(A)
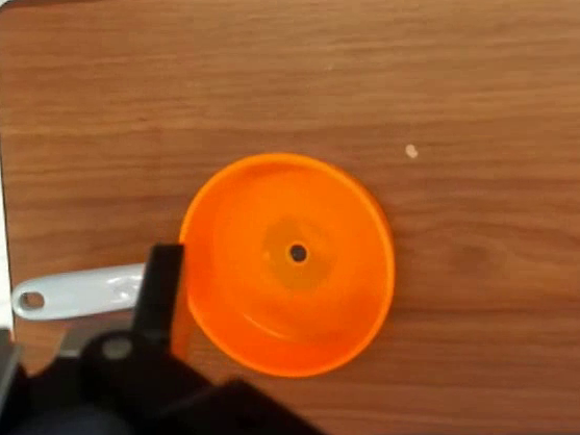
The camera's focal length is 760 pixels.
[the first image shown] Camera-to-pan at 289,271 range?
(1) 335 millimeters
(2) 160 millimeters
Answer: 1
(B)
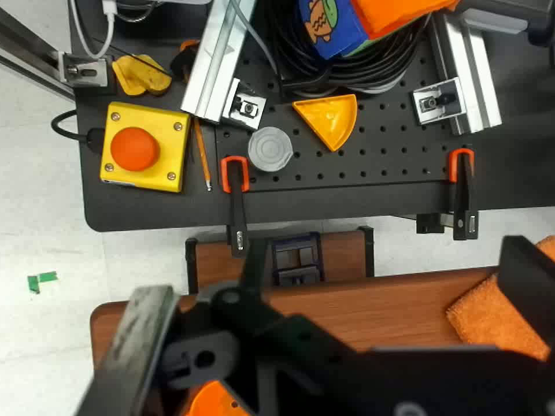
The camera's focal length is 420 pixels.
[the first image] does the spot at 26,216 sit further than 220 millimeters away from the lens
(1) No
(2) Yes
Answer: 2
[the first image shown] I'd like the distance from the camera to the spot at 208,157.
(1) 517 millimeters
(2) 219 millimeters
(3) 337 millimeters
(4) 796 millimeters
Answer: 3
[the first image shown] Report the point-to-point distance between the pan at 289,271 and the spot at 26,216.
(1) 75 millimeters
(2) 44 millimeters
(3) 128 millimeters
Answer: 3
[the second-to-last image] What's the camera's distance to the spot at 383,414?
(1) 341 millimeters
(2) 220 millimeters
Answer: 1
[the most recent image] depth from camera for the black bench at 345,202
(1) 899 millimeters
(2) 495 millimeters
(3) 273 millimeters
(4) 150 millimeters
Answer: 2
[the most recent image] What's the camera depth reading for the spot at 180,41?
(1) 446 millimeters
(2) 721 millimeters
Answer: 1
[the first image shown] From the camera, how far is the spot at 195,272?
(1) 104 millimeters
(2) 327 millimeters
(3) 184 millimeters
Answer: 2
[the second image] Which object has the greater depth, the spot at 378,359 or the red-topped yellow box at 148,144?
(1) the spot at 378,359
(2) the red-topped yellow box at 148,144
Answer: 2
